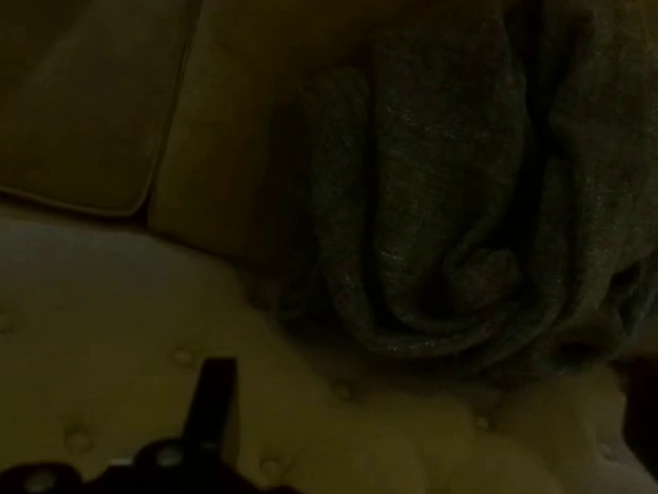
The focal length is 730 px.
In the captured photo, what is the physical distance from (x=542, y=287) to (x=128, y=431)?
35.3cm

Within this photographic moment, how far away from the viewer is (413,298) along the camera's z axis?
0.623m

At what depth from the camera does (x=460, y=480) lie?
2.167ft

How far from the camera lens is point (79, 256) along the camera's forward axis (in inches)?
27.94

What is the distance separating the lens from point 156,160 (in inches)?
29.09

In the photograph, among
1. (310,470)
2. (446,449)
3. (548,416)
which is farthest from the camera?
(548,416)

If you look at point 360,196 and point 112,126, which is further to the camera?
point 112,126

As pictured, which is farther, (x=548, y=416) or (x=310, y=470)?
(x=548, y=416)

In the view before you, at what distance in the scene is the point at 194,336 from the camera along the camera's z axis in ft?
2.236

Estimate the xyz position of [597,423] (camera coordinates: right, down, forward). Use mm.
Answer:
(292, 193, 797)

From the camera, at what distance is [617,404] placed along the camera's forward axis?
2.751 ft

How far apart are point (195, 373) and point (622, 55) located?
471mm

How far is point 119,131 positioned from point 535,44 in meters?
0.395

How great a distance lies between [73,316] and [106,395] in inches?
3.72

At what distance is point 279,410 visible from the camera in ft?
2.121

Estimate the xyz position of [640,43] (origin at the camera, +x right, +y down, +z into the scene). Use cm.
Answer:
(27.6, -18.0, 67.2)

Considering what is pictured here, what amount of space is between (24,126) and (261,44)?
23.7 centimetres

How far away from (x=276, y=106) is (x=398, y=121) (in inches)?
5.96

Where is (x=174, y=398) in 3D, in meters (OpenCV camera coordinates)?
(-0.133, 0.130, 0.613)

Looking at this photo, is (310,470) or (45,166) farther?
(45,166)

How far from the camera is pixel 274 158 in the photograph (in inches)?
28.91

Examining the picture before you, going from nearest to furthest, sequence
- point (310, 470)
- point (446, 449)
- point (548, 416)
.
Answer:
1. point (310, 470)
2. point (446, 449)
3. point (548, 416)

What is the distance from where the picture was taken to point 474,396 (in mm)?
759
